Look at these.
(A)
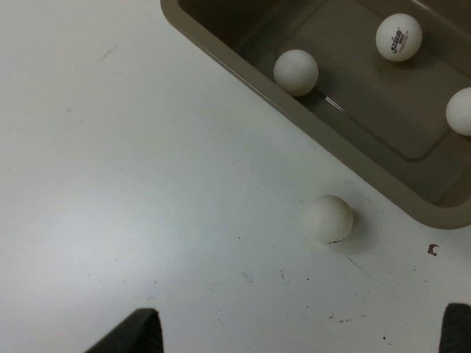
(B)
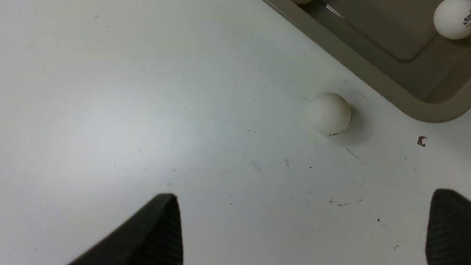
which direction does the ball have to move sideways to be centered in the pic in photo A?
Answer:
Left.
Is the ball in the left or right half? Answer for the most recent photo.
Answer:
Right.
